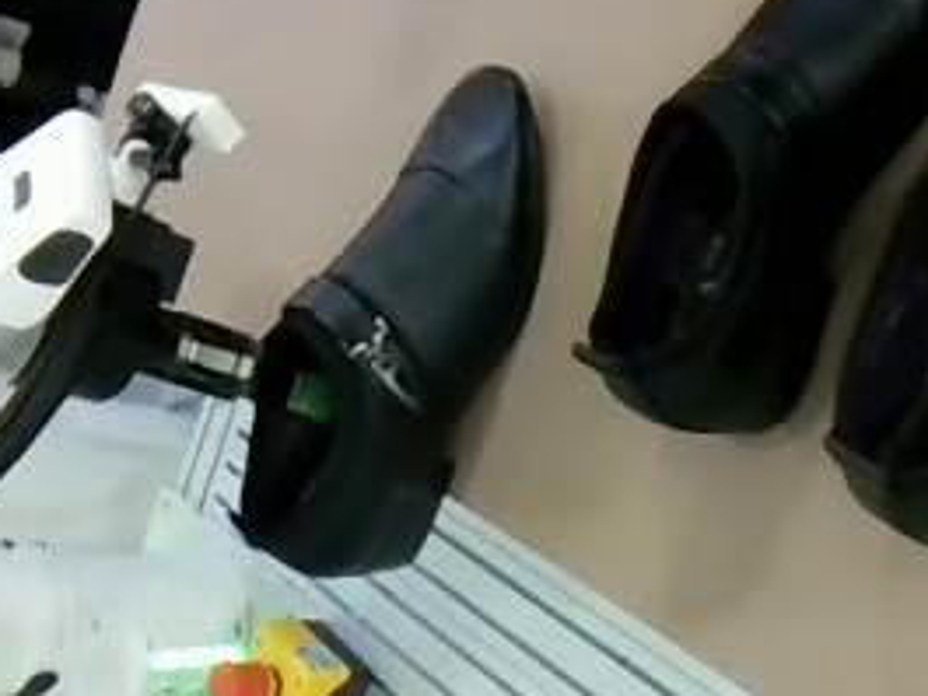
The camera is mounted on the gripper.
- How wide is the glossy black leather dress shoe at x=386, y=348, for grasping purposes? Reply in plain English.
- The glossy black leather dress shoe at x=386, y=348 is roughly 10.1 cm across.
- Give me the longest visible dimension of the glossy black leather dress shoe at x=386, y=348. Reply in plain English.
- In the real world, the longest dimension of the glossy black leather dress shoe at x=386, y=348 is about 27.1 cm.
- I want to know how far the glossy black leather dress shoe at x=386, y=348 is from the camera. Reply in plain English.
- Judging by eye, the glossy black leather dress shoe at x=386, y=348 is 60.2 cm from the camera.
